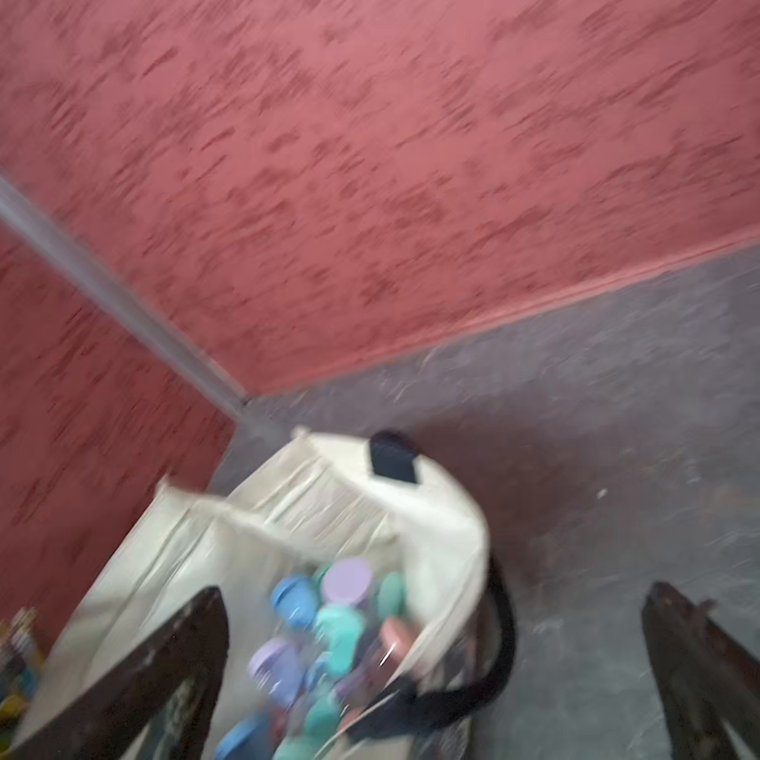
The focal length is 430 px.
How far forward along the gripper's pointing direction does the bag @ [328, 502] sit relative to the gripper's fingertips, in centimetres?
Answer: About 22.4 cm, forward only.
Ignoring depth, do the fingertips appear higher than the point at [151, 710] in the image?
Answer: Yes.
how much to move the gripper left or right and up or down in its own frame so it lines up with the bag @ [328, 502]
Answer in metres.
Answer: The sideways and vertical offset from the gripper's axis to the bag @ [328, 502] is 0.090 m to the left and 0.173 m down.
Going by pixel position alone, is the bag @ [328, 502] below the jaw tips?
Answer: No.
